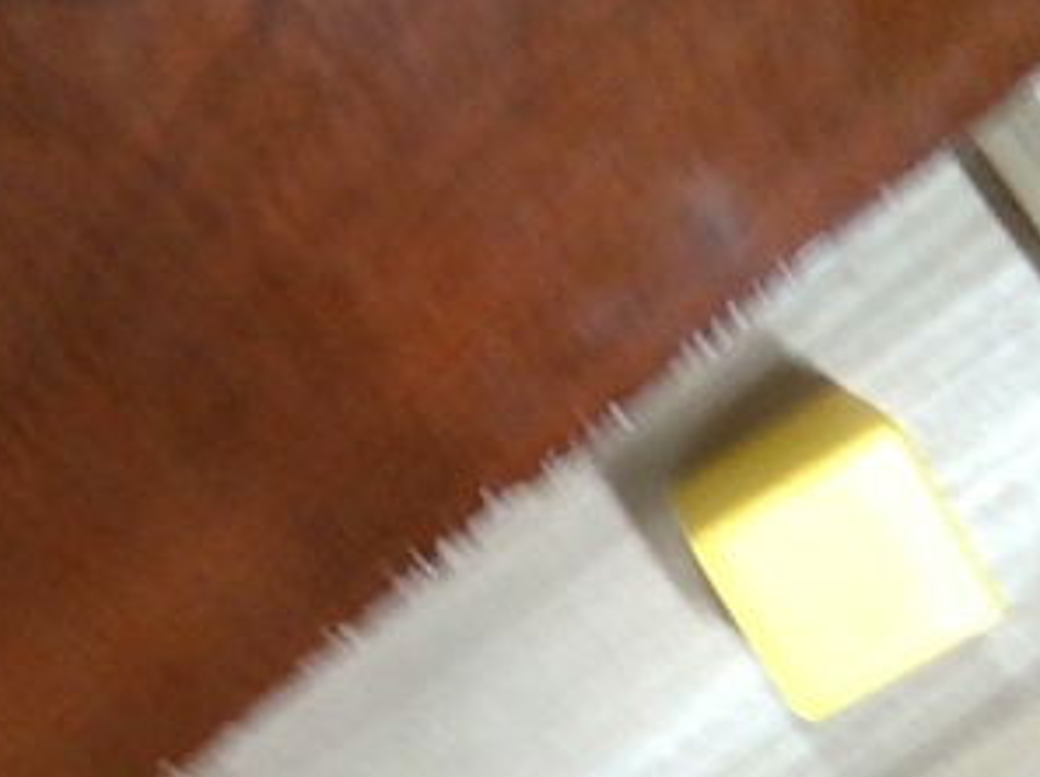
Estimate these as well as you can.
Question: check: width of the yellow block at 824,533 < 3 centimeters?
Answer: no

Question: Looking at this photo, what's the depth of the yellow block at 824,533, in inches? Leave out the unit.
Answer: 11.2

